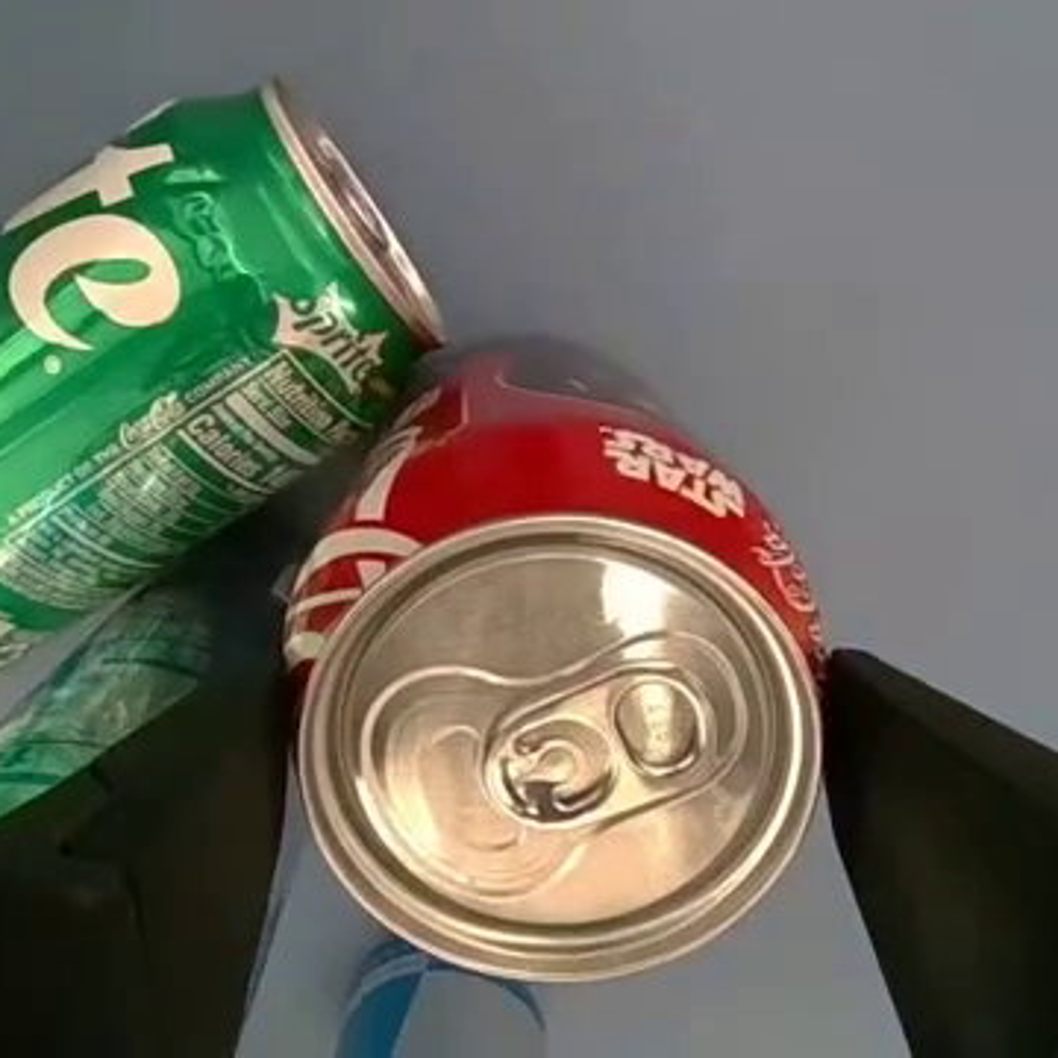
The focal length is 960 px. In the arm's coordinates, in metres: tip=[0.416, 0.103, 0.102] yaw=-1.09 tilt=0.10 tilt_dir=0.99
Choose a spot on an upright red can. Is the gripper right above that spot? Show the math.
Upright red can: at (559, 721)
Where the gripper would land: (553, 697)
Offset right in the picture ≈ 0.000 m
Offset up in the picture ≈ 0.004 m
Picture right, in the arm's axes = (cos(yaw), sin(yaw)) = (cos(-1.09), sin(-1.09)) = (0.462, -0.887)
Picture up, in the arm's axes = (-sin(yaw), cos(yaw)) = (0.887, 0.462)
Move = offset right × picture right + offset up × picture up = 0.000 × (0.462, -0.887) + 0.004 × (0.887, 0.462) = (0.004, 0.002) m
Target = tip + move = (0.416, 0.103) + (0.004, 0.002) = (0.420, 0.105) m
Length of the move = √(0.004² + 0.002²) = 0.004 m
Lined up (within 0.02 m)? 0.004 < 0.02, so yes
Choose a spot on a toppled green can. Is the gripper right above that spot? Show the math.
Toppled green can: at (60, 386)
Where the gripper would land: (553, 697)
Offset right in the picture ≈ -0.067 m
Offset up in the picture ≈ 0.032 m
Picture right, in the arm's axes = (cos(yaw), sin(yaw)) = (cos(-1.09), sin(-1.09)) = (0.462, -0.887)
Picture up, in the arm's axes = (-sin(yaw), cos(yaw)) = (0.887, 0.462)
Move = offset right × picture right + offset up × picture up = -0.067 × (0.462, -0.887) + 0.032 × (0.887, 0.462) = (-0.003, 0.074) m
Target = tip + move = (0.416, 0.103) + (-0.003, 0.074) = (0.413, 0.177) m
Length of the move = √((-0.003)² + 0.074²) = 0.074 m
Lined up (within 0.02 m)? 0.074 ≥ 0.02, so no
